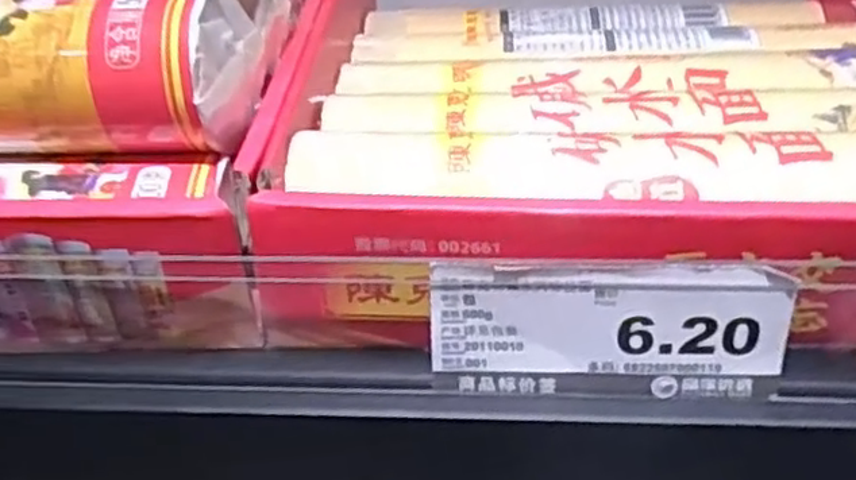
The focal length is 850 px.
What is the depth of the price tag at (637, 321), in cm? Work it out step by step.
Edges: (430, 328), (790, 328)
Physical size ≈ 9.3 cm
Size in pixels = 790 - 430 = 360 px
Depth = focal length × physical size / size in pixels = 850 × 9.3 / 360 = 22.0 cm
